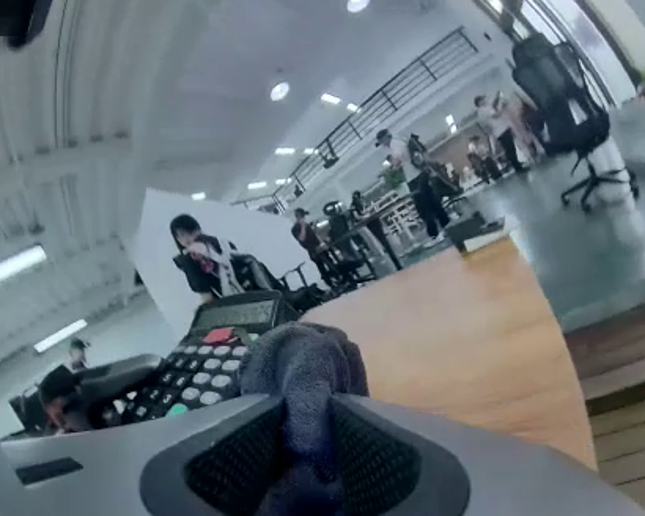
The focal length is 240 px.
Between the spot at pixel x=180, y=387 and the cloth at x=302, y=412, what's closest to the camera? the cloth at x=302, y=412
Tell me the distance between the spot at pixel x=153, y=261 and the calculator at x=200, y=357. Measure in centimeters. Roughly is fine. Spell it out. three hundred eighty-two centimetres
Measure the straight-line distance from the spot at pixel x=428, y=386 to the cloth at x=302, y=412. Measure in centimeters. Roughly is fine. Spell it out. twenty-six centimetres
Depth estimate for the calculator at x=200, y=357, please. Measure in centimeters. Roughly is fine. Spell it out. seventeen centimetres
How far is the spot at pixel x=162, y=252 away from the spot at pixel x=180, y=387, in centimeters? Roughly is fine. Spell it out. three hundred ninety-two centimetres
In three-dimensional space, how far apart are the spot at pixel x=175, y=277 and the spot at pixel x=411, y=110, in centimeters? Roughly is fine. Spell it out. six hundred twelve centimetres
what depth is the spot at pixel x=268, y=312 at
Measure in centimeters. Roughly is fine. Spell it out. nineteen centimetres
